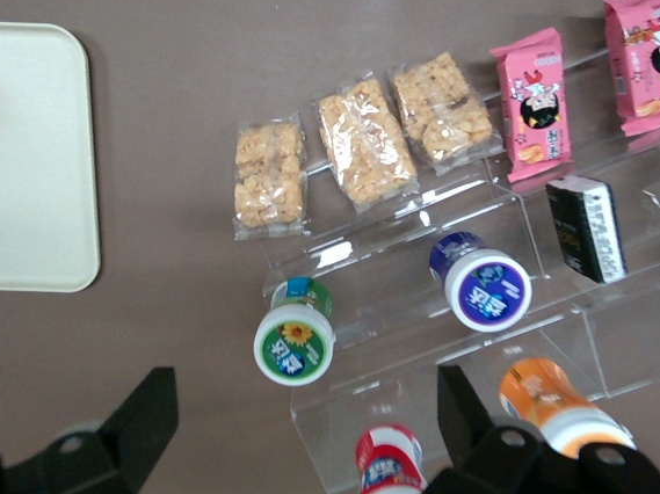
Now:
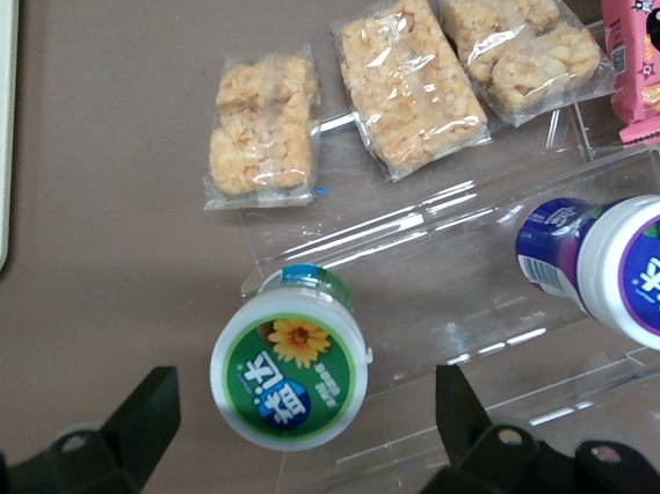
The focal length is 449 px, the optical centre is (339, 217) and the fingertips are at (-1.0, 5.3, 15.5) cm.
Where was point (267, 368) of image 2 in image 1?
[282, 347]
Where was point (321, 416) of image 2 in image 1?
[310, 369]
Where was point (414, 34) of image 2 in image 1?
[369, 109]
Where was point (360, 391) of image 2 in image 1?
[329, 356]
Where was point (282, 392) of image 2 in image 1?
[290, 358]
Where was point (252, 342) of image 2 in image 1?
[273, 335]
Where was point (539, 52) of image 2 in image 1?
[452, 125]
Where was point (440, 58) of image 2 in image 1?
[386, 130]
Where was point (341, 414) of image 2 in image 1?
[320, 368]
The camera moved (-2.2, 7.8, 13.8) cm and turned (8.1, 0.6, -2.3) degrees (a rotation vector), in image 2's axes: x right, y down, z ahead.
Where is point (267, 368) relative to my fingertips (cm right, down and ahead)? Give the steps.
In image 1: (282, 347)
Lens distortion: small
Corrected for the turn = (282, 347) rotated by (-8.1, -0.6, 2.3) degrees = (267, 417)
Disparity in y = 417 - 368 = 49 px
Pixels from centre = 417 - 217 = 200 px
Depth = (focal length * move down - pixels from centre * move ahead) / disparity = (449 * 7.8 - 200 * 13.8) / 49 = (3502.2 - 2760) / 49 = 742.2 / 49 = 15.1 cm
Right of the camera = (x - centre x) * depth / focal length = (267 - 339) * 15.1 / 449 = -2.4 cm
Down from the camera = (y - centre y) * depth / focal length = (368 - 217) * 15.1 / 449 = 5.1 cm
From the fingertips = (right, down, depth) - fingertips = (-2.4, 5.1, 15.1) - (-1.0, 5.3, 15.5) = (-1.4, -0.2, -0.4) cm
Between the fingers? yes
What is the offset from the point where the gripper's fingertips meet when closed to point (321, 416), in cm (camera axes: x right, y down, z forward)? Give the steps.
In image 1: (310, 369)
Lens distortion: small
Corrected for the turn = (310, 369) rotated by (-8.1, -0.6, 2.3) degrees = (296, 442)
Disparity in y = 442 - 416 = 26 px
Pixels from centre = 442 - 217 = 225 px
Depth = (focal length * move down - pixels from centre * move ahead) / disparity = (449 * 7.8 - 225 * 13.8) / 26 = (3502.2 - 3105) / 26 = 397.2 / 26 = 15.3 cm
Right of the camera = (x - centre x) * depth / focal length = (321 - 339) * 15.3 / 449 = -0.6 cm
Down from the camera = (y - centre y) * depth / focal length = (416 - 217) * 15.3 / 449 = 6.8 cm
From the fingertips = (right, down, depth) - fingertips = (-0.6, 6.8, 15.3) - (-1.0, 5.3, 15.5) = (0.4, 1.5, -0.2) cm
Between the fingers? maybe
